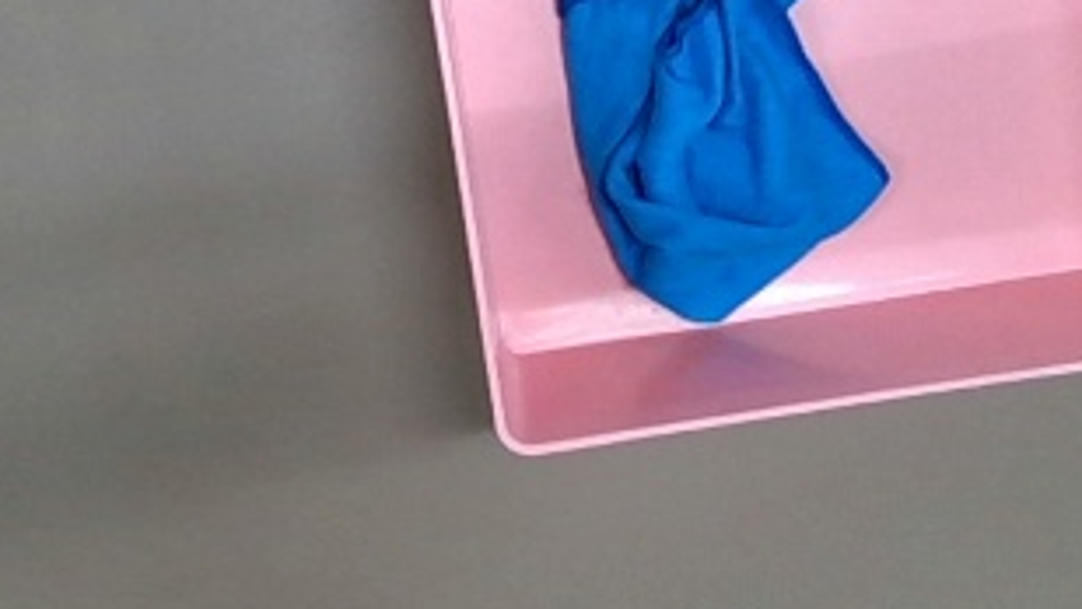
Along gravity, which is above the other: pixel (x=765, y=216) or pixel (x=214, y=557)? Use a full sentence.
The one that's higher is pixel (x=765, y=216).

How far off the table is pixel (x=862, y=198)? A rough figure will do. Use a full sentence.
Measured up from the table, pixel (x=862, y=198) is at 0.02 m.

